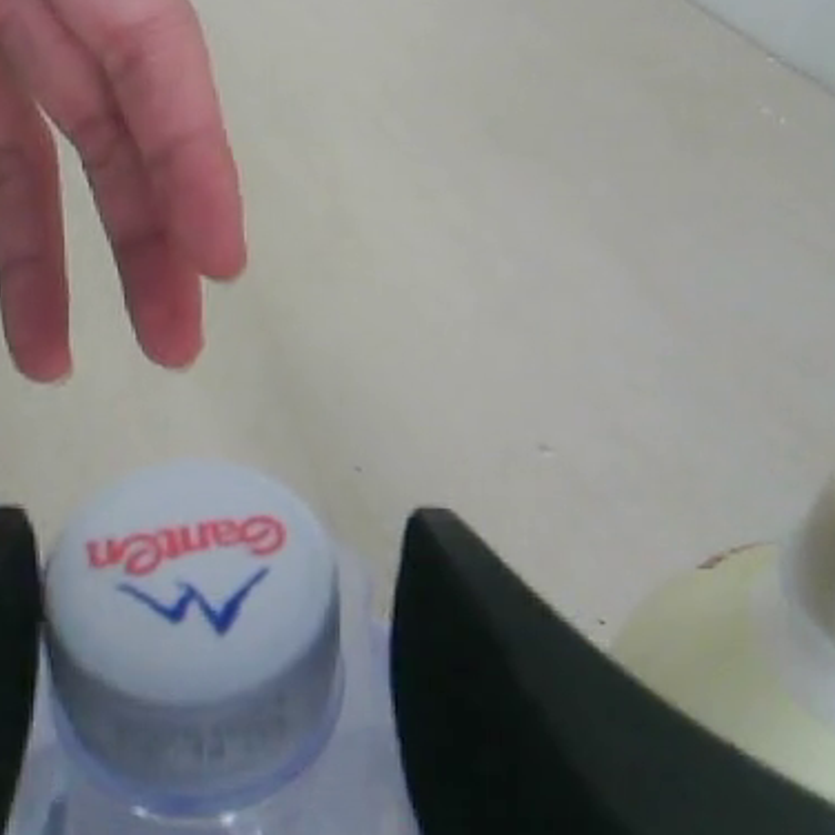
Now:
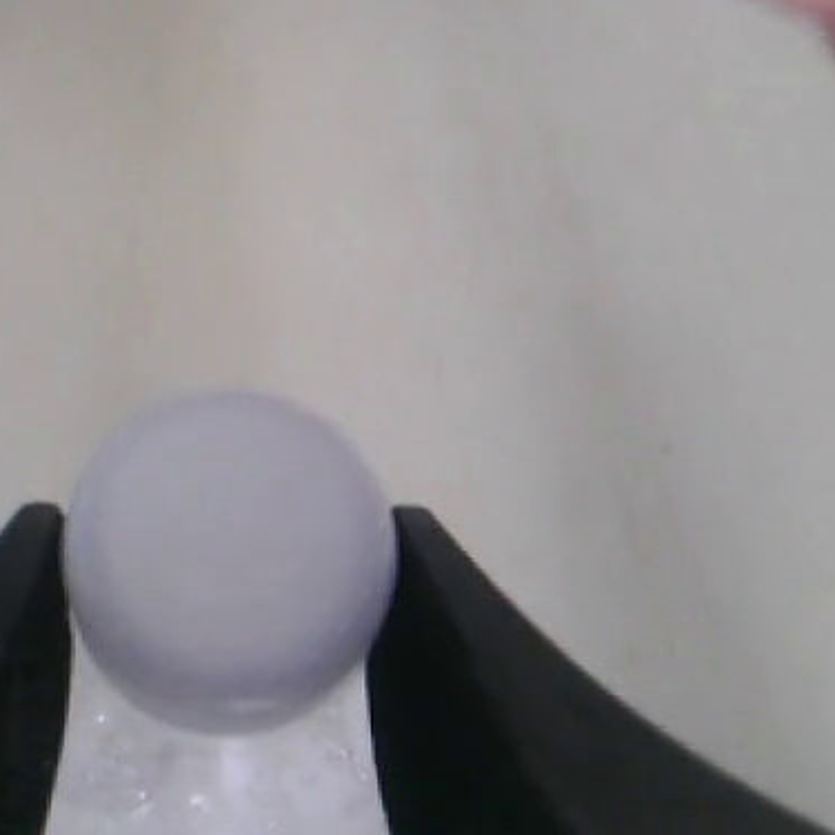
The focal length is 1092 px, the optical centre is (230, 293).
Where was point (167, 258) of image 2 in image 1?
out of view
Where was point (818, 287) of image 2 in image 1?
[454, 338]
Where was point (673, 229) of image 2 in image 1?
[342, 312]
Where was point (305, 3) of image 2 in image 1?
hidden
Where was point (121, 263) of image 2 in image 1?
out of view
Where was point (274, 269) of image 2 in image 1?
[18, 383]
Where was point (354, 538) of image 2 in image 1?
moved
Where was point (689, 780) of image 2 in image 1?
on the gripper
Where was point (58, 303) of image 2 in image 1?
out of view
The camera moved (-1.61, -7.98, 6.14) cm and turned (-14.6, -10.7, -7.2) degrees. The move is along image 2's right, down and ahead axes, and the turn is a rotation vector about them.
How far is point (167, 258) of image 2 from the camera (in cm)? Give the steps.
Match in image 1: out of view, so can't triangulate
Depth by eye ≈ 42.2 cm
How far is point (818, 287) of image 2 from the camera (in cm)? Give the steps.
Match in image 1: (454, 338)
Lens distortion: small
Corrected for the turn = (454, 338) rotated by (14.6, 10.7, 7.2) degrees = (695, 94)
Shift in y = 94 - 287 = -193 px
Pixels from centre = 94 - 293 = -199 px
Depth = (focal length · move down - pixels from centre · move ahead) / shift = (1092 · (-7.98) - (-199) · 6.14) / (-193) = (-8714.16 - (-1221.86)) / (-193) = -7492.3 / (-193) = 38.8 cm
